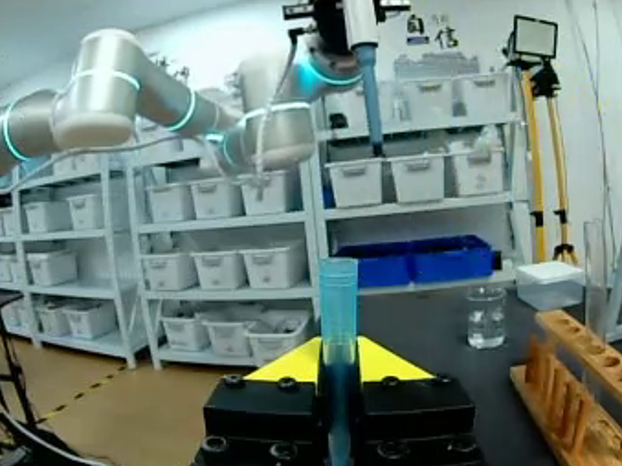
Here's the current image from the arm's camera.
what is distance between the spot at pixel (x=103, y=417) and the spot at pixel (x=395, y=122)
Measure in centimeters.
222.2 cm.

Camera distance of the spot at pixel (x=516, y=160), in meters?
2.161 m.

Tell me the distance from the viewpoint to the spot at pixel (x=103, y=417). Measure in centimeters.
168.6 cm.

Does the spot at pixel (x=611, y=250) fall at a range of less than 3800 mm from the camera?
Yes.

